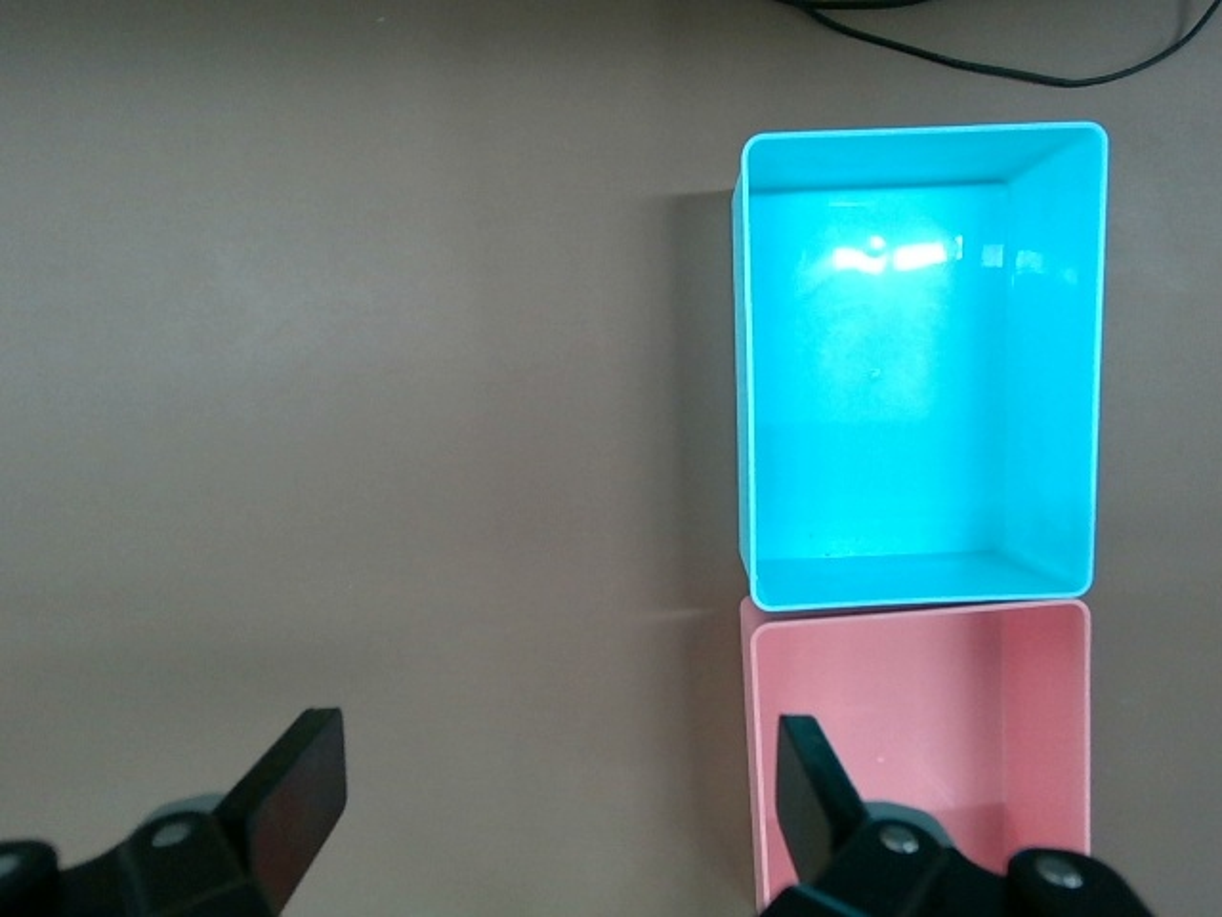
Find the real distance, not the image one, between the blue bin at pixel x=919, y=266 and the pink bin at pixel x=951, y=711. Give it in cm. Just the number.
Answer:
37.2
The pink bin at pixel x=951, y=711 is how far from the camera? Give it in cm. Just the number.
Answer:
62.4
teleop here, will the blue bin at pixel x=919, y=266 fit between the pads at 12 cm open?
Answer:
no
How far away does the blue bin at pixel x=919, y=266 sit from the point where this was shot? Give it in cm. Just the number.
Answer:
58.5
